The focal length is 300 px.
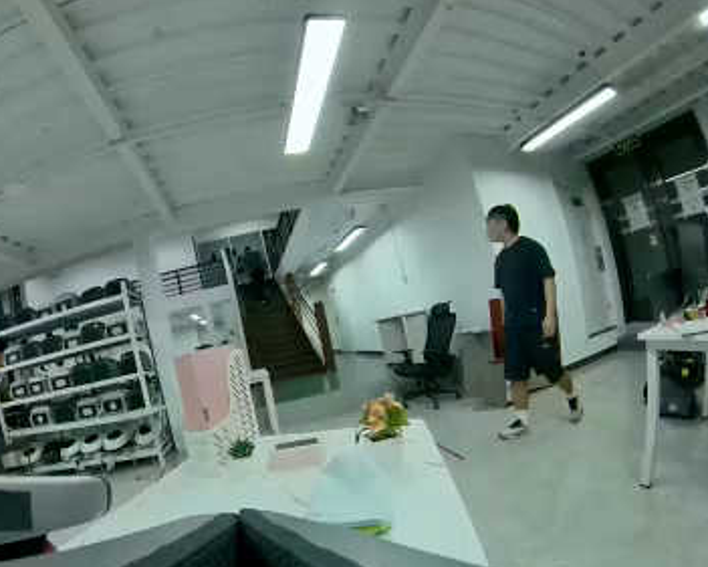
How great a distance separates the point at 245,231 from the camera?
14.364 ft

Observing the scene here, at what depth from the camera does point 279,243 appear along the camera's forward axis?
4579 mm

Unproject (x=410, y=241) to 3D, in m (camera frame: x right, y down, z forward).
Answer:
(0.832, -0.625, 4.805)

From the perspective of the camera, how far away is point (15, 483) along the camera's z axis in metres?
0.053

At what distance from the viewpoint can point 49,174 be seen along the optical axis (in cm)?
166.9

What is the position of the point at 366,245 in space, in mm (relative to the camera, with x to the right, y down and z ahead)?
(202, -624, 5259)

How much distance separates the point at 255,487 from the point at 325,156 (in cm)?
349.7

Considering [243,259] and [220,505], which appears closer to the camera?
[220,505]

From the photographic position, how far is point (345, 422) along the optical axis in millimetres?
3159

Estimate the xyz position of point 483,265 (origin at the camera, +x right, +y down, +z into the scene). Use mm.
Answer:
(1476, -236, 3694)

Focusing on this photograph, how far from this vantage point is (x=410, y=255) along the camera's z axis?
4859 millimetres

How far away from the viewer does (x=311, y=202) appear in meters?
3.963

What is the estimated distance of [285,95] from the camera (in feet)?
7.618

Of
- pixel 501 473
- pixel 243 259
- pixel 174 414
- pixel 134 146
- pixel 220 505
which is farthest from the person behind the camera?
pixel 243 259

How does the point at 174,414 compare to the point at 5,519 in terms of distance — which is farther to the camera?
the point at 174,414

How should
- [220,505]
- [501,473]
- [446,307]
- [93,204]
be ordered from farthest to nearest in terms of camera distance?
[446,307] → [93,204] → [501,473] → [220,505]

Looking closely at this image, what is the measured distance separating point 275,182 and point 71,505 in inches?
155.51

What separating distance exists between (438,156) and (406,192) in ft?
2.629

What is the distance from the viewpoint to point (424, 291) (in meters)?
4.639

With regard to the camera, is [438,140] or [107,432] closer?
[107,432]

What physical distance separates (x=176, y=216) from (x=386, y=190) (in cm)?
277.1

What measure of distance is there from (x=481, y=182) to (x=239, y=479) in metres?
3.888

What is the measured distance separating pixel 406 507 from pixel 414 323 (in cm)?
403.5
